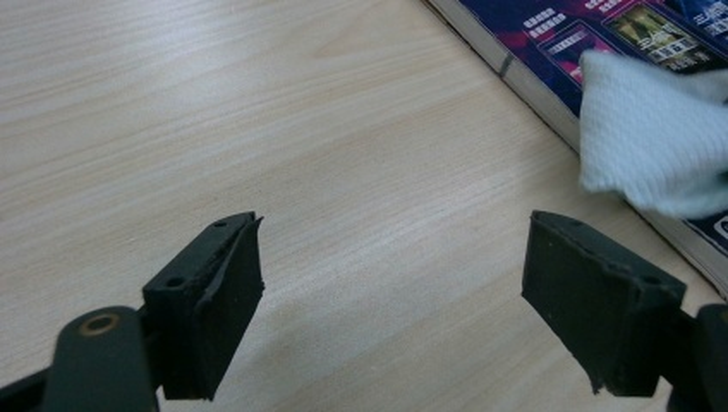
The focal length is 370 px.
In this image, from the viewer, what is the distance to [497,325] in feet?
0.413

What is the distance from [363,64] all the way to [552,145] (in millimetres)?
97

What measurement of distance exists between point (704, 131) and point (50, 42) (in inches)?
10.59

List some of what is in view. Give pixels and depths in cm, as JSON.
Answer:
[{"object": "cloth", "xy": [653, 136], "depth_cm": 11.9}]

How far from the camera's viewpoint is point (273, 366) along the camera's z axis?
0.378ft

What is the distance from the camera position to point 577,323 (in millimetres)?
73

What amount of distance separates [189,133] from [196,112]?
0.012 m

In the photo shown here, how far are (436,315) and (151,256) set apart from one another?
100 mm

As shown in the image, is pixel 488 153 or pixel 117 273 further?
pixel 488 153

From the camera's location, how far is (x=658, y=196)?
119 millimetres

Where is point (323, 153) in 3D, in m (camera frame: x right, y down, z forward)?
(-0.017, -0.022, 0.156)

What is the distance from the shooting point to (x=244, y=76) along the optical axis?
0.574 ft

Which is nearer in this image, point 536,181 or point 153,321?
point 153,321

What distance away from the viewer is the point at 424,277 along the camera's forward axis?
13.3 cm

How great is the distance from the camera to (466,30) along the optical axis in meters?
0.192

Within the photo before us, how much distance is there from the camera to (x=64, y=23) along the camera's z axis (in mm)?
185

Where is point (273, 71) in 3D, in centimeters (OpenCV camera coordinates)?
(-4.3, -6.5, 17.8)
